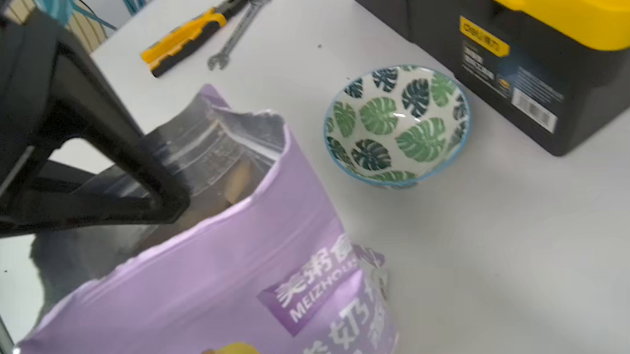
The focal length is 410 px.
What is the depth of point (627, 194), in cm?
31.8
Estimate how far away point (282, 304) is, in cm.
14.0
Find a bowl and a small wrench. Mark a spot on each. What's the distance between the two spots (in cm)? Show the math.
Bowl: at (395, 127), depth: about 39.8 cm
Small wrench: at (218, 61), depth: about 53.7 cm
Difference across the image: about 22.7 cm
Depth difference = 53.7 - 39.8 = 13.9 cm
Straight-line distance = sqrt(difference across the image^2 + depth difference^2) = sqrt(22.7^2 + 13.9^2) = 26.6 cm
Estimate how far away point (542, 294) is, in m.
0.30
